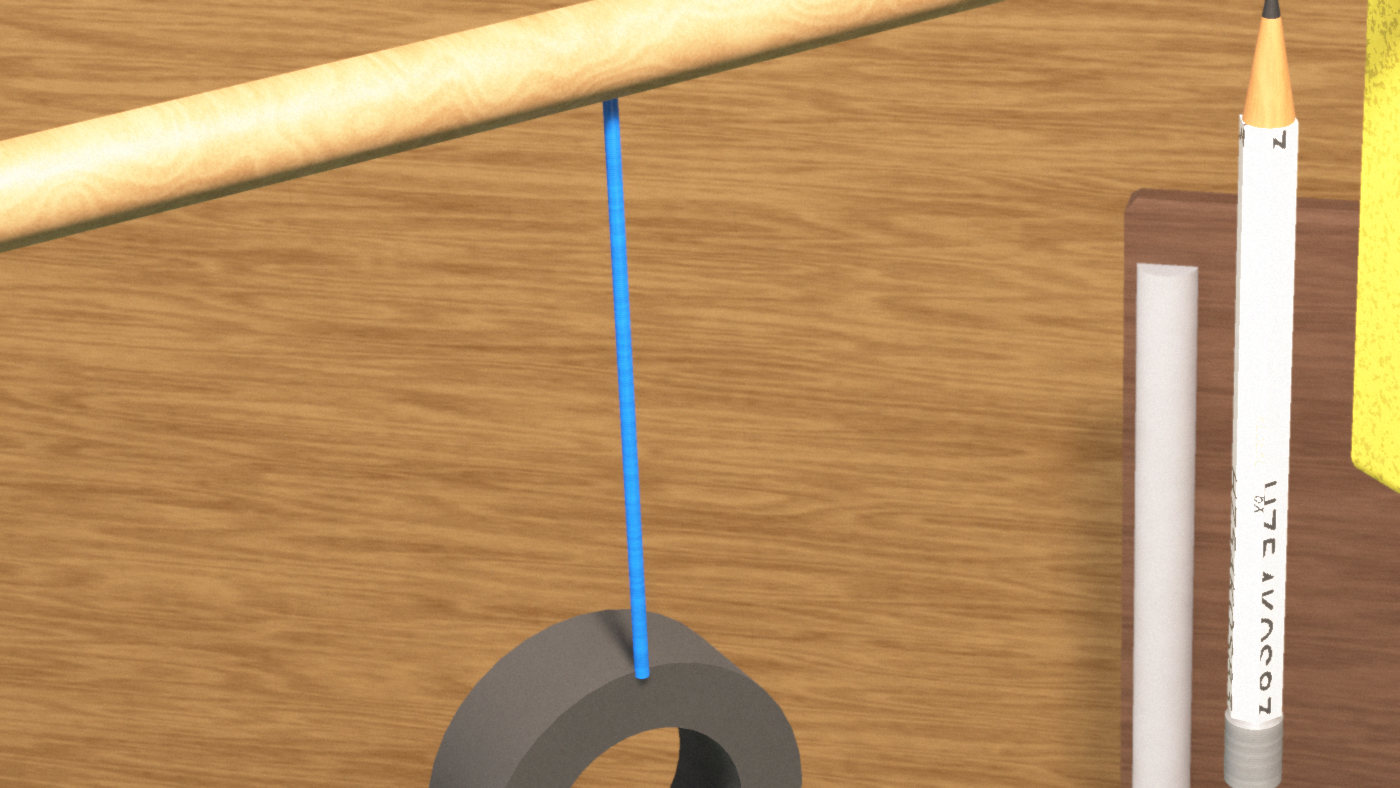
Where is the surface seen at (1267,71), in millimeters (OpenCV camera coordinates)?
(83, -47, 566)

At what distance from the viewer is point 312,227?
2.598 m

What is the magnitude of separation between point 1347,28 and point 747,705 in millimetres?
1855

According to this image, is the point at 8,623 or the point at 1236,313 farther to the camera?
the point at 8,623

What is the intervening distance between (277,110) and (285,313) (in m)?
2.164

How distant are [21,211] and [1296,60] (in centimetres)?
196.7

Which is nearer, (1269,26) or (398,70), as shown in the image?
(398,70)

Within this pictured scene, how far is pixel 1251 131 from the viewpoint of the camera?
570 mm

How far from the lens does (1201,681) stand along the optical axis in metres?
1.842

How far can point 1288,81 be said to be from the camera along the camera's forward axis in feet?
1.864

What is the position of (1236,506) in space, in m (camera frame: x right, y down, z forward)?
(0.083, 0.017, 0.598)

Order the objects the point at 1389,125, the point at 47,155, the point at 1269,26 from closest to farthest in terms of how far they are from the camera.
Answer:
1. the point at 47,155
2. the point at 1269,26
3. the point at 1389,125

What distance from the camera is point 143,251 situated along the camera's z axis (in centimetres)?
264.0

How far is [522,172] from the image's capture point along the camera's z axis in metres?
2.540

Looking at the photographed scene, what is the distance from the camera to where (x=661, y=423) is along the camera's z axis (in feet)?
8.519

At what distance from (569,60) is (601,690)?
98 millimetres

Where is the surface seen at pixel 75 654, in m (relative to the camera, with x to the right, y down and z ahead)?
(-0.454, 0.189, 2.803)

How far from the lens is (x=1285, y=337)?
585 millimetres

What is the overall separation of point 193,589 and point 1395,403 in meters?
2.169

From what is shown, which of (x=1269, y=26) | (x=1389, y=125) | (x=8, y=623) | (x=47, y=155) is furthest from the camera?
(x=8, y=623)

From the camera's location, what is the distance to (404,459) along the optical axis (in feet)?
8.727

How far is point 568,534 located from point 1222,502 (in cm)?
91.9

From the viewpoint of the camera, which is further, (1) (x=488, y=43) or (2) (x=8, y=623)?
(2) (x=8, y=623)
